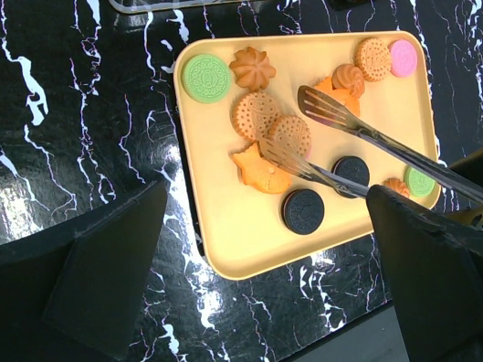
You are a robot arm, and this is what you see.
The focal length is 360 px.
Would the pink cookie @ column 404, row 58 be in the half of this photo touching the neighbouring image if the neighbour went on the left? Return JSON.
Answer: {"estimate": "no"}
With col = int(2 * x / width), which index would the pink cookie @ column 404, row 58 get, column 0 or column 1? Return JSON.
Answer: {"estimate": "column 1"}
